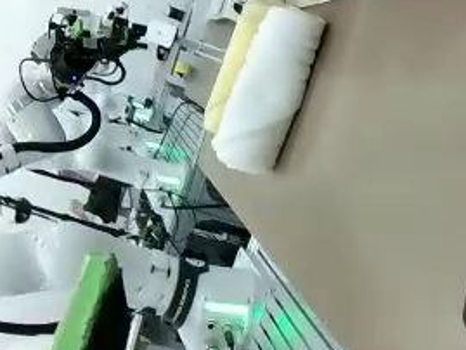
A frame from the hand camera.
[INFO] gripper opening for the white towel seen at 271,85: 8 cm
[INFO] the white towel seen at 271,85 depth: 75 cm
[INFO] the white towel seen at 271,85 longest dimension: 20 cm
